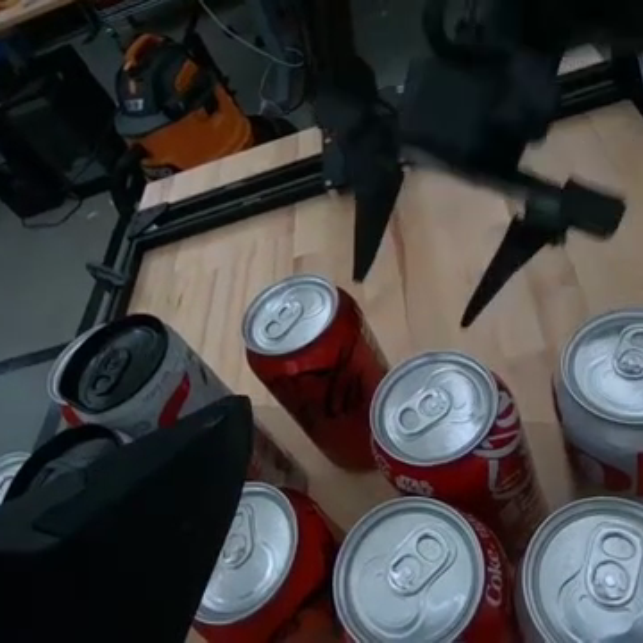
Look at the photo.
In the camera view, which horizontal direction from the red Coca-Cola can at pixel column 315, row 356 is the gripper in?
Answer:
Right
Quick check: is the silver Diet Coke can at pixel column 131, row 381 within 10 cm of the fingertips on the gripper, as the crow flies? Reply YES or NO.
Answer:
NO
